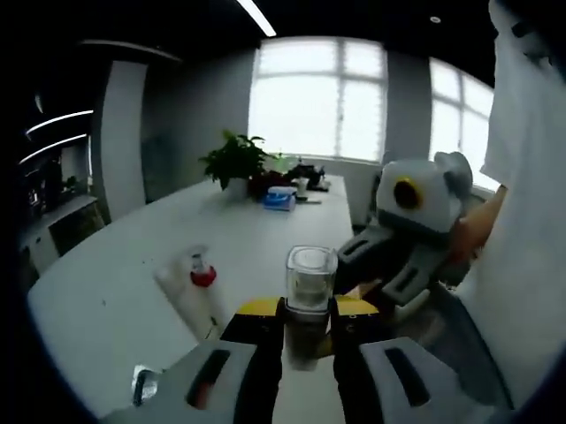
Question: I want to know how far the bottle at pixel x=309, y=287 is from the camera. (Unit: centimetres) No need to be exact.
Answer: Approx. 10 centimetres.

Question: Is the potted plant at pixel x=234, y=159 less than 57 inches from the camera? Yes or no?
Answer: Yes.

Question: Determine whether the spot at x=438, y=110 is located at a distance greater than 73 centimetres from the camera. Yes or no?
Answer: Yes.

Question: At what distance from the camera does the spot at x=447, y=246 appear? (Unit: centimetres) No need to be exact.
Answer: Approx. 12 centimetres.

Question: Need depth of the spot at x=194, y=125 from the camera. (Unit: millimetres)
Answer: Approx. 2138 millimetres.

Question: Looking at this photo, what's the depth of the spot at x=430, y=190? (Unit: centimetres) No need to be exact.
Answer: Approx. 11 centimetres.

